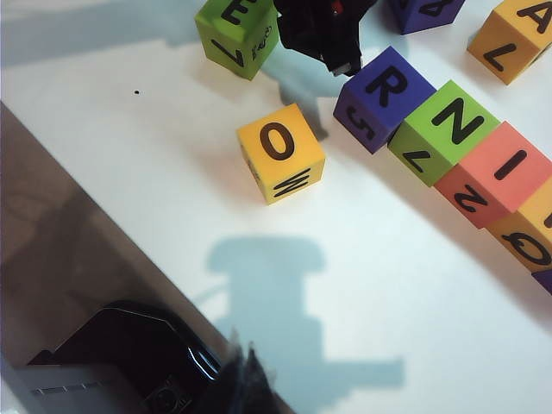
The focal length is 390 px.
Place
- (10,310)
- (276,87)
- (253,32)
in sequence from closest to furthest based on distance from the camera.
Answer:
1. (253,32)
2. (276,87)
3. (10,310)

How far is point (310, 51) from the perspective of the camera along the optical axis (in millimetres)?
249

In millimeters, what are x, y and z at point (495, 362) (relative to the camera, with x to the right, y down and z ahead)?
(158, 116, 291)

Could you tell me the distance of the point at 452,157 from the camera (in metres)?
0.28

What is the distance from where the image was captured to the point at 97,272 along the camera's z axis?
1.09 meters

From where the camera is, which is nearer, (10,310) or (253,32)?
(253,32)

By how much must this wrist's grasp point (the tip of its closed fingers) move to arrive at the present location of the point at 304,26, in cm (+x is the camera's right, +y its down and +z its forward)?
(2.2, -13.6, 12.2)

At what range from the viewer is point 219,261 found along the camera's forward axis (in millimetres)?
312

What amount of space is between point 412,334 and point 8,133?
133.6 cm

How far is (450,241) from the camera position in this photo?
314mm

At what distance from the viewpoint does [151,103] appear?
34.9cm

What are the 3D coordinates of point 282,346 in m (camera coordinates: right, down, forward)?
(0.001, 0.105, 0.295)

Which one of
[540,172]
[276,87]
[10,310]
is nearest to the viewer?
[540,172]

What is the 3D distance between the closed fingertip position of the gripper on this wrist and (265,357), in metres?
0.21

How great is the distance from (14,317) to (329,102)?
1.13 meters

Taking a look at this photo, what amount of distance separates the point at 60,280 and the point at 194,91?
0.96 m

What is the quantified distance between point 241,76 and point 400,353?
10.47 inches

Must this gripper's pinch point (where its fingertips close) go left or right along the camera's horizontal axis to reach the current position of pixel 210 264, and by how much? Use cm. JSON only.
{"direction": "left", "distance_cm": 4.7}

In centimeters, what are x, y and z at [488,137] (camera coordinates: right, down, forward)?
(14.9, -4.9, 28.3)

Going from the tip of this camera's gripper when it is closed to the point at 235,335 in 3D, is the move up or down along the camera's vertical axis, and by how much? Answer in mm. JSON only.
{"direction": "down", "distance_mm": 61}

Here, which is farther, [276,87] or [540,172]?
[276,87]

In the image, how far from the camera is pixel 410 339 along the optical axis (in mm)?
295

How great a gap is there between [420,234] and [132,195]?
0.781ft

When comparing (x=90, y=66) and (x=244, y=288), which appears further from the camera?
(x=90, y=66)

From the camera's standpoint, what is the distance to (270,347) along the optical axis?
295 mm

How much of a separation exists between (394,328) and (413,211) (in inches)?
3.68

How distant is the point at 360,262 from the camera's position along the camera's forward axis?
0.31m
